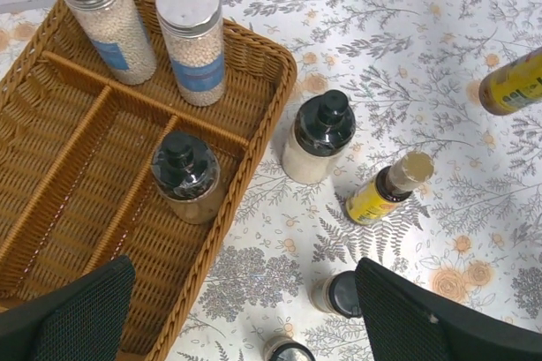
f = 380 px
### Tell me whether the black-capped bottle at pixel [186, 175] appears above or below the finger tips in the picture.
In the picture, the black-capped bottle at pixel [186, 175] is above the finger tips.

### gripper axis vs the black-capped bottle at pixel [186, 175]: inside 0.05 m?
nope

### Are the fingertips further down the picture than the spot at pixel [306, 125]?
Yep.

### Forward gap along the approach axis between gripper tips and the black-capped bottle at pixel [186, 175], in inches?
It's 6.3 in.

